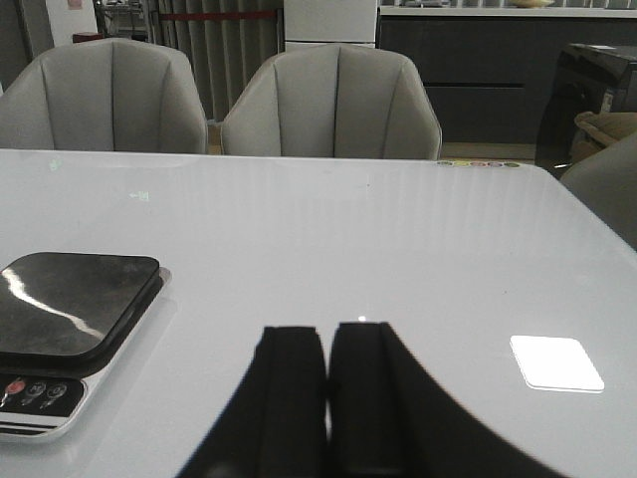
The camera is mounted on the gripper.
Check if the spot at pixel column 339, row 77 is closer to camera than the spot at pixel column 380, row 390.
no
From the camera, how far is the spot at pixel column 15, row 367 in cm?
34.1
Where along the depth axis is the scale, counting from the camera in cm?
40.0
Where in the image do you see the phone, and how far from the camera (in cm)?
not found
